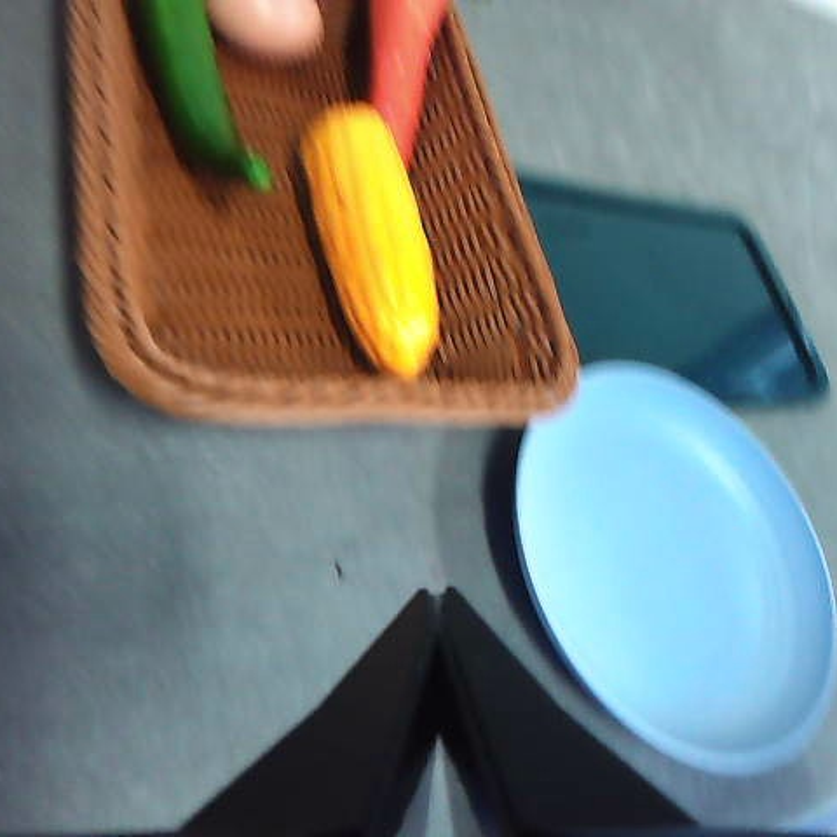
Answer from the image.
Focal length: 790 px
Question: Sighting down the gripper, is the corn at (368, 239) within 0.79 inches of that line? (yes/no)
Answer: No.

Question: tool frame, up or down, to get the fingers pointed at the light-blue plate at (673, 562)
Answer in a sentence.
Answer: In the end effector's frame, the vertical direction toward the light-blue plate at (673, 562) is down.

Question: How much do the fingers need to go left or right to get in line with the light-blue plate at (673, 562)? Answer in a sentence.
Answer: The left-right offset of the light-blue plate at (673, 562) with respect to the end effector is 4.7 inches to the right.

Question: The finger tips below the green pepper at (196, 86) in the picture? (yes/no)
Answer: Yes.

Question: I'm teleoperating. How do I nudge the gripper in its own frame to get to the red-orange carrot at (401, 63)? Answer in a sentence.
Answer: The displacement from the fingertips to the red-orange carrot at (401, 63) in the end-effector frame is 0.8 inches to the left, 3.9 inches up and 12.9 inches forward.

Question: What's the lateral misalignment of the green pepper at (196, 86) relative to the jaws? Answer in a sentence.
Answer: The lateral offset of the green pepper at (196, 86) from the gripper fingertips is 4.2 inches to the left.

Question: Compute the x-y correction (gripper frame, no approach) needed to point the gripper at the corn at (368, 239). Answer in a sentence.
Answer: The sideways and vertical offset from the gripper's axis to the corn at (368, 239) is 1.2 inches to the left and 1.0 inches up.

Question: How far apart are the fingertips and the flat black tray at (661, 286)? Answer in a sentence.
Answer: The distance from the fingertips to the flat black tray at (661, 286) is 16.7 inches.

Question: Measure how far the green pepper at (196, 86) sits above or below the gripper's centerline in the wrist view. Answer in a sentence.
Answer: Aligning the fingers with the green pepper at (196, 86), as seen in the wrist camera, takes a vertical move of 3.4 inches up.

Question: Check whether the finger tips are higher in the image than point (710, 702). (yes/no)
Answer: Yes.

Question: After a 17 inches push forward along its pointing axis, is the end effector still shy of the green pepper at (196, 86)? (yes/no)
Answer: No.

